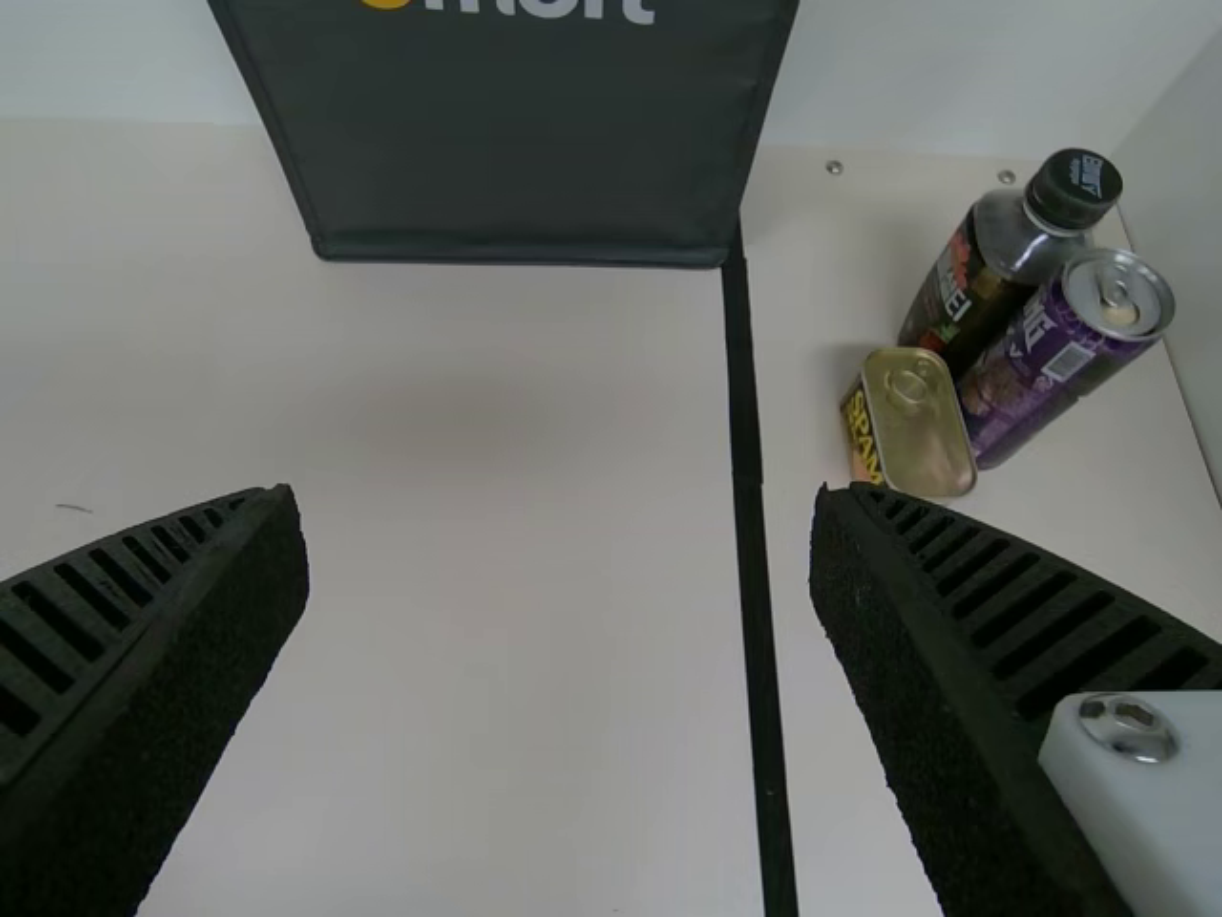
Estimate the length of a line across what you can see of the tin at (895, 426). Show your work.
Real size ~ 6.7 cm
Opposite edges: (847, 435), (962, 415)
Size in pixels = sqrt((962 - 847)**2 + (435 - 415)**2) = 117 px
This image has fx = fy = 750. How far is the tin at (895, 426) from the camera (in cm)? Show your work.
Depth = focal length * real size / size in pixels = 750 * 6.7 / 117 = 42.9 cm
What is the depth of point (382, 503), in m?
0.45
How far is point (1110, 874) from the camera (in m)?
0.06
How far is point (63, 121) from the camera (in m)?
0.57
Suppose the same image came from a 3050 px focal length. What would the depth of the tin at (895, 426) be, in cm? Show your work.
Depth = focal length * real size / size in pixels = 3050 * 6.7 / 117 = 174.7 cm
